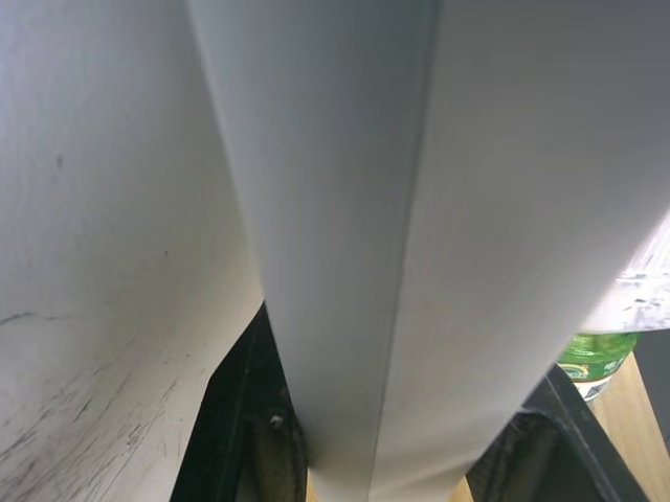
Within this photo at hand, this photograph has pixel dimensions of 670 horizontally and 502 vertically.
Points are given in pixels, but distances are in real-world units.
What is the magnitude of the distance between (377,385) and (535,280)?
0.026 m

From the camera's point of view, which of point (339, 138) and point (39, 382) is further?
point (39, 382)

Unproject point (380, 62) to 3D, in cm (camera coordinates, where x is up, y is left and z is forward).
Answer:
(1.9, -0.5, 4.2)

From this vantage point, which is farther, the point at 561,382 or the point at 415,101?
the point at 561,382

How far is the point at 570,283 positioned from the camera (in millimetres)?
57

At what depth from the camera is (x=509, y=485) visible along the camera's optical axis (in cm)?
6.2

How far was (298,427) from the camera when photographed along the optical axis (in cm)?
6.4

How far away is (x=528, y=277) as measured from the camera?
0.180 feet

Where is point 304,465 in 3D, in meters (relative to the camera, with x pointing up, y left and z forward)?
(-0.036, 0.005, 0.067)

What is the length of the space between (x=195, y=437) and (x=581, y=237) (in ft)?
0.179

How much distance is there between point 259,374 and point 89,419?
59 millimetres

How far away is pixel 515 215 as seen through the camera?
0.048m

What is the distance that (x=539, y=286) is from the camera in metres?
0.056

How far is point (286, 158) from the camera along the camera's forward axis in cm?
5.0

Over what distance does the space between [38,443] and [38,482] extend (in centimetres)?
1.0

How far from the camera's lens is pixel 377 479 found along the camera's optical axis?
0.222ft

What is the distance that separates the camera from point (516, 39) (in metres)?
0.040

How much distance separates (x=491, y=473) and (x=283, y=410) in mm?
35

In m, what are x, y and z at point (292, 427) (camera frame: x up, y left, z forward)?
(-0.027, 0.006, 0.062)
